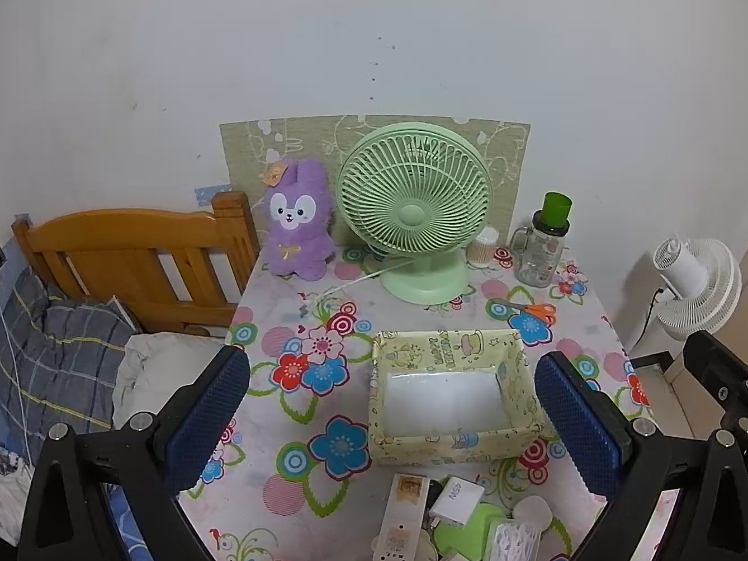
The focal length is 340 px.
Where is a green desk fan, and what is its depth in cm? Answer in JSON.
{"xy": [412, 185], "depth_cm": 42.2}
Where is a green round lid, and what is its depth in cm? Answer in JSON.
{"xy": [555, 208], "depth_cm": 54.6}
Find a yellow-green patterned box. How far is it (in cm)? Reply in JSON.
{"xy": [400, 352], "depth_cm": 45.2}
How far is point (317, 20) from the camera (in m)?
0.47
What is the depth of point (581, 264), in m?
0.81
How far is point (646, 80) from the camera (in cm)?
50.8
